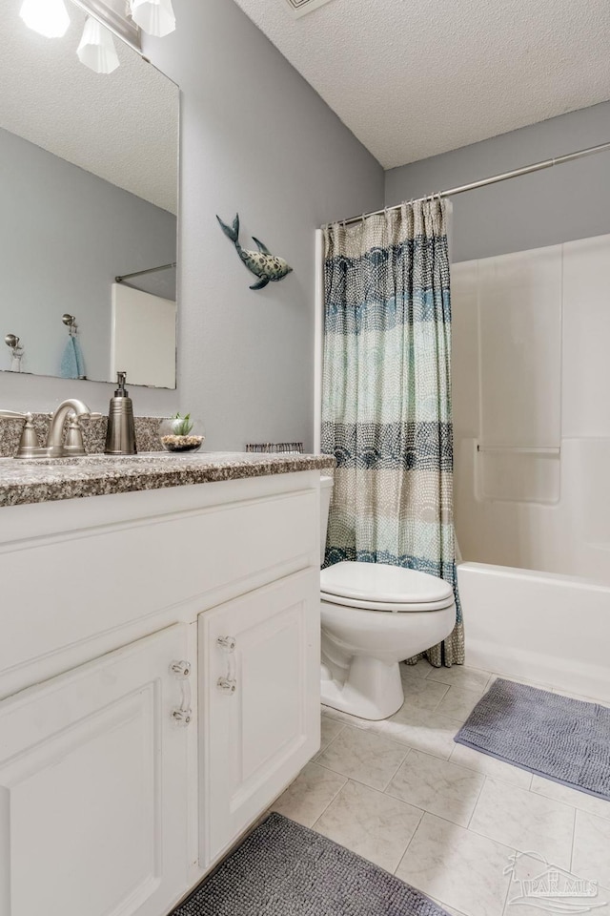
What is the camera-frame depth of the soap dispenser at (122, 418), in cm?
127.4
